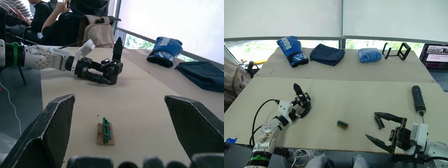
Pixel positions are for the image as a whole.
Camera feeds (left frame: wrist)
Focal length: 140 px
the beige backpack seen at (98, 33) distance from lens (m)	0.944
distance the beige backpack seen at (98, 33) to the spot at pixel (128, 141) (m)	0.834
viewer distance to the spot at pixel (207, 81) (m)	0.510
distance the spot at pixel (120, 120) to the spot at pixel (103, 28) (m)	0.827
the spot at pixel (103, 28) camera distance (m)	0.971
